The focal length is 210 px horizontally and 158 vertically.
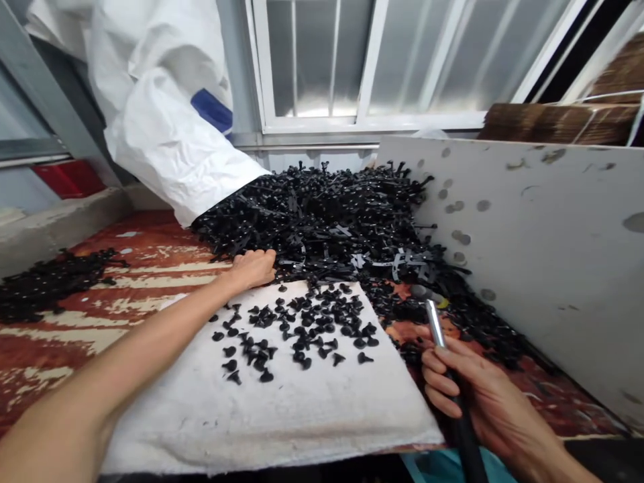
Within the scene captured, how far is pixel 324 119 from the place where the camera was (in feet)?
2.512

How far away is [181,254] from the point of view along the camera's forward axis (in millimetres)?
486

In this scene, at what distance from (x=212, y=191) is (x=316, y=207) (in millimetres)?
247

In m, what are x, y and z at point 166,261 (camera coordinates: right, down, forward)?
(-0.378, 0.064, 0.457)

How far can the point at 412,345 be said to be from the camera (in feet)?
1.033

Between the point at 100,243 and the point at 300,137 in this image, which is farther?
the point at 300,137

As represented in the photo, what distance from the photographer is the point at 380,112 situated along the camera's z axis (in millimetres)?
772

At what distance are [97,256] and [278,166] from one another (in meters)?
0.715

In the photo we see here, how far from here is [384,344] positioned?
0.293 meters

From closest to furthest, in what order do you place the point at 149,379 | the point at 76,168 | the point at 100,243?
the point at 149,379, the point at 100,243, the point at 76,168

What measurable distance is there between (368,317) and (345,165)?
0.820 meters

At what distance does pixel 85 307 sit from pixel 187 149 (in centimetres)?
45.0

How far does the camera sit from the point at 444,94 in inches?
30.85

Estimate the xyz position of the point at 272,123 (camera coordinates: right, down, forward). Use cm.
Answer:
(-17.9, -54.9, 72.2)

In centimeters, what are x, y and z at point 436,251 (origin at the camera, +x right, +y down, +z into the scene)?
(23.1, 2.9, 46.9)

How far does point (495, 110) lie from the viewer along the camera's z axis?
0.644 meters

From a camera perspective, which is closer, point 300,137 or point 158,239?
point 158,239

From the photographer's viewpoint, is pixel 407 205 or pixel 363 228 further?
pixel 407 205

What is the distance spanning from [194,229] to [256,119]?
546 mm

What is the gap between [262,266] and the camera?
33.9 centimetres

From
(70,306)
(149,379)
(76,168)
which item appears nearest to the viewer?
(149,379)

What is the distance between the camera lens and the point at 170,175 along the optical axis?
15.30 inches

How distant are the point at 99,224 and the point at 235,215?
0.526 metres
